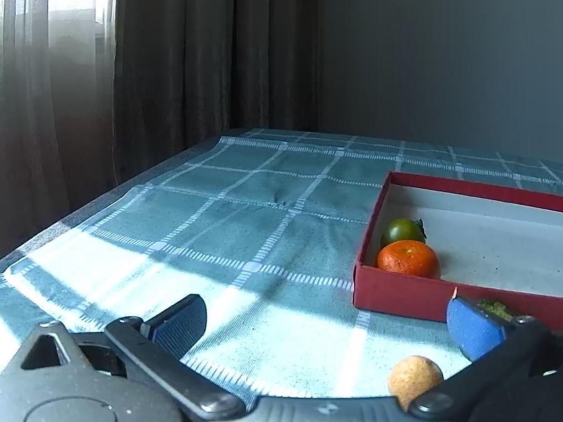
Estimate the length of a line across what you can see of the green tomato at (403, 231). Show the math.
Real size: about 3.0 cm
Edge pixels: (382, 234), (421, 229)
Size in the image = sqrt((421 - 382)^2 + (234 - 229)^2) = 39 px
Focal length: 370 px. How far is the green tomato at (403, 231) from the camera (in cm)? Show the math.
Distance from the camera = focal length * real size / size in the image = 370 * 3.0 / 39 = 28.5 cm
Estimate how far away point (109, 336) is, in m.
0.084
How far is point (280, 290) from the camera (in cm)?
24.9
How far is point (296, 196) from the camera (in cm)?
39.7
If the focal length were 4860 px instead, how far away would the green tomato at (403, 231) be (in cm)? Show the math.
Distance from the camera = focal length * real size / size in the image = 4860 * 3.0 / 39 = 373.8 cm
